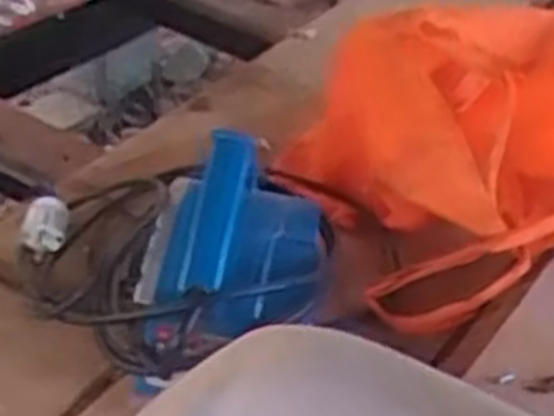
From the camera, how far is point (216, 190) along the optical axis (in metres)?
0.84

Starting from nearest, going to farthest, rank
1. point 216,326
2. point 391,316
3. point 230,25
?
point 216,326
point 391,316
point 230,25

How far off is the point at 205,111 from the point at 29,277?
36.1cm

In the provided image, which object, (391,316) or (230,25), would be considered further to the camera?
(230,25)

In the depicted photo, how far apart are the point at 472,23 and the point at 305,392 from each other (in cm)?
61.1

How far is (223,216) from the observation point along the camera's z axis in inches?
33.39

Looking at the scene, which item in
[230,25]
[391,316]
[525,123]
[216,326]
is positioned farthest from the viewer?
[230,25]

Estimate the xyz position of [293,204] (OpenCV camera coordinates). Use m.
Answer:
(0.014, -0.003, 0.901)

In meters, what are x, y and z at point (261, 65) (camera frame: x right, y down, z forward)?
(-0.018, -0.172, 1.327)

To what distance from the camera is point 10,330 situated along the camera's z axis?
84.4 centimetres

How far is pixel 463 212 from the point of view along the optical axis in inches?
37.98

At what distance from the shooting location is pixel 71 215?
987 mm

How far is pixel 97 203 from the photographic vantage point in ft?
3.28

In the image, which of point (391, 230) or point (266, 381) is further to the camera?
point (391, 230)

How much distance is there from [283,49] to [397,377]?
3.087 feet

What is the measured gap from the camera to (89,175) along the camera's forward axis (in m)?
1.06

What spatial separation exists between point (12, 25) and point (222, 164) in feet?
2.30

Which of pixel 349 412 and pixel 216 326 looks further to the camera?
pixel 216 326

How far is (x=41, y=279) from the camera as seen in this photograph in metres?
0.94

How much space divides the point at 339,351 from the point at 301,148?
0.62m

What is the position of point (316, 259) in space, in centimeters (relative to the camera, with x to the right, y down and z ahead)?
(3.2, 4.2, 87.8)

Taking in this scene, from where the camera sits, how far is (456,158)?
948mm

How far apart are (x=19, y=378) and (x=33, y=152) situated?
18.15 inches
